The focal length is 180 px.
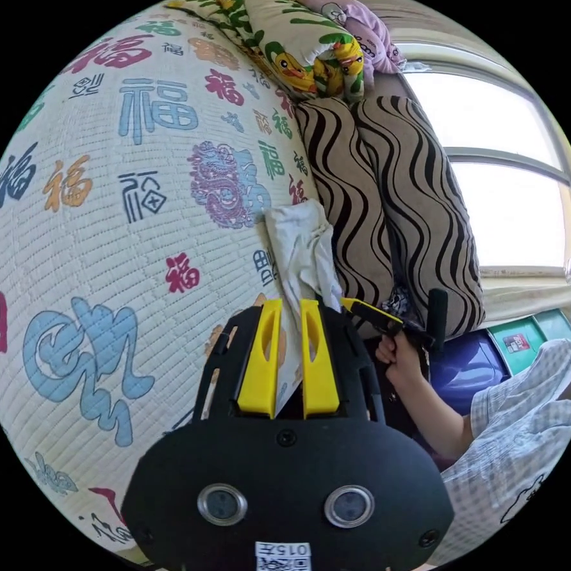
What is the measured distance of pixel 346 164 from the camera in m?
0.52

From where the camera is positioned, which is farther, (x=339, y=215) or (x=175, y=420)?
(x=339, y=215)

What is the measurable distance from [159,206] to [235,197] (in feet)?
0.46

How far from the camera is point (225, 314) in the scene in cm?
26.0

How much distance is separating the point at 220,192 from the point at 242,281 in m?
0.15

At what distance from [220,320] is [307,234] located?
0.32 metres

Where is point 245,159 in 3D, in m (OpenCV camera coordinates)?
(-0.082, -0.255, 0.309)

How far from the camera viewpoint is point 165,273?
19.1 centimetres

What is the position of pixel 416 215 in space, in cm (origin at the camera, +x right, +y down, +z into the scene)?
(44.4, -24.7, 49.4)

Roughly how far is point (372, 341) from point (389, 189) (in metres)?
0.60

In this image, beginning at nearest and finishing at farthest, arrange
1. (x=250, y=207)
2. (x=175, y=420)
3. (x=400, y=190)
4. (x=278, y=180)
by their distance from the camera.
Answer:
(x=175, y=420) < (x=250, y=207) < (x=278, y=180) < (x=400, y=190)

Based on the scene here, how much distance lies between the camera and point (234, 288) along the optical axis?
10.96 inches

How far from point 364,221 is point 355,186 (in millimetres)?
125

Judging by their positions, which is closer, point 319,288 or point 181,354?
point 181,354

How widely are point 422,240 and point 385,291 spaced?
0.772ft

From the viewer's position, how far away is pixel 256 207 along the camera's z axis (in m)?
0.33

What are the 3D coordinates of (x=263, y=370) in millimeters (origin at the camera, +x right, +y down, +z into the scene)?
(-10, 37, 73)

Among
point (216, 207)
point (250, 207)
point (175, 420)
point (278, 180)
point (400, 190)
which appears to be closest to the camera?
point (175, 420)

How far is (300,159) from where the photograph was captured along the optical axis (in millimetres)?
515

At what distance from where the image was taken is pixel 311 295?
1.531ft

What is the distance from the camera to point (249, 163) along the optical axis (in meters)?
0.32

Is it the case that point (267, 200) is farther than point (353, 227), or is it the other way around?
point (353, 227)

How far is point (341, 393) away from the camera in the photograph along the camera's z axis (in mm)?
61
